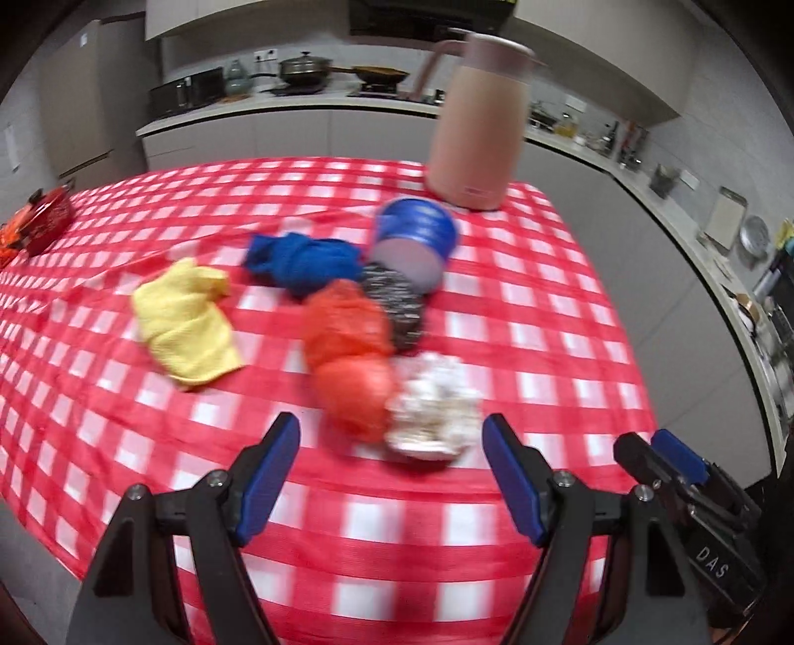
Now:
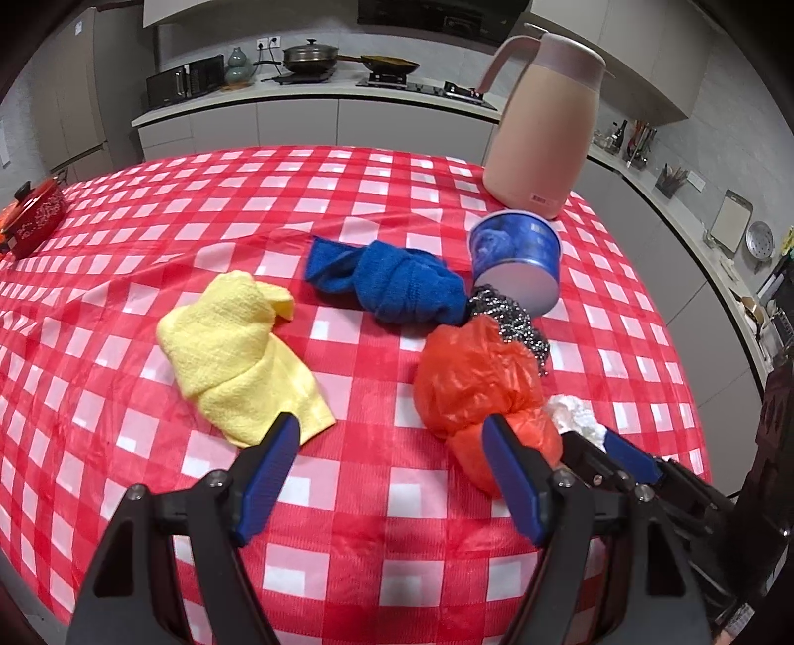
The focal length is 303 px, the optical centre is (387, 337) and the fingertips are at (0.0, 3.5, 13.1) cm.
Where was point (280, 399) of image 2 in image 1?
[205, 346]
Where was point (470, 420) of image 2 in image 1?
[318, 361]
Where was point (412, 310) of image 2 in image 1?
[307, 283]
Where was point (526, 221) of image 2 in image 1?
[416, 204]
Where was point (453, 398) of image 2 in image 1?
[309, 344]
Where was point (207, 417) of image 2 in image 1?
[155, 356]
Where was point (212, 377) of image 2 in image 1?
[159, 327]
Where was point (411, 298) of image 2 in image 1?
[306, 273]
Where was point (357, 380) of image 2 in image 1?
[265, 337]
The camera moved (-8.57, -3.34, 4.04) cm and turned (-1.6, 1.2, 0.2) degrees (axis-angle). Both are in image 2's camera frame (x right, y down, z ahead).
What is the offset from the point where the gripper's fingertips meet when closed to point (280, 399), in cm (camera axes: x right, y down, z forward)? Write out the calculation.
Same point in image 1: (205, 346)
Lens distortion: too large to triangulate
Depth by eye ≈ 16.6 cm
Right of the camera ≈ -6.2 cm
Down from the camera ≈ 3.6 cm
From the fingertips = (right, down, depth) − fingertips = (-6.2, 3.6, 16.6) − (0.0, 3.5, 13.1) = (-6.2, 0.1, 3.5) cm
Between the fingers? no
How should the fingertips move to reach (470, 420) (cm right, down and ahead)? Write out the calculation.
Same point in image 1: (318, 361)
Lens distortion: small
With the camera's turn undone = (318, 361) rotated by (1.6, -1.2, -0.2) degrees = (311, 353)
Shift in x = 311 − 470 = -159 px
Pixels from centre = 311 − 387 = -76 px
Depth = (focal length × move right − pixels from centre × move ahead) ÷ shift = (303 × (-8.57) − (-76) × 4.04) ÷ (-159) = (-2596.71 − (-307.04)) ÷ (-159) = -2289.67 ÷ (-159) = 14.4 cm
Right of the camera ≈ 4.2 cm
Down from the camera ≈ 4.2 cm
From the fingertips = (right, down, depth) − fingertips = (4.2, 4.2, 14.4) − (0.0, 3.5, 13.1) = (4.2, 0.7, 1.3) cm
Between the fingers? maybe
